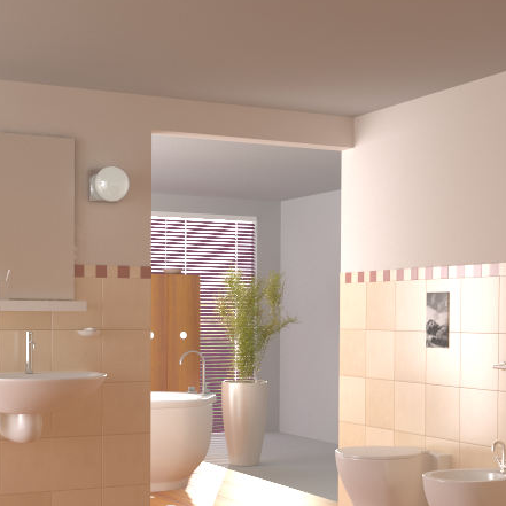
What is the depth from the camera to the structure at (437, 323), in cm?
511.2
